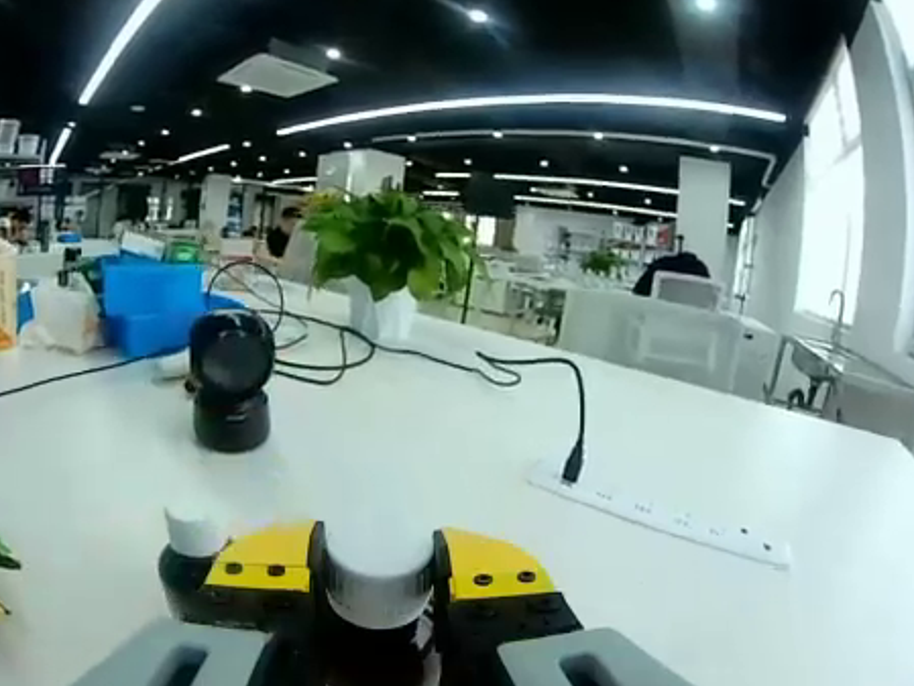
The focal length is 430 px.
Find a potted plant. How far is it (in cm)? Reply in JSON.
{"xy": [404, 255], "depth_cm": 78.7}
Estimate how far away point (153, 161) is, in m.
5.181
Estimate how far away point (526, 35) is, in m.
2.775
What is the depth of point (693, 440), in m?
0.488
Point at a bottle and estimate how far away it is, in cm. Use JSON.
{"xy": [381, 664], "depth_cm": 8.7}
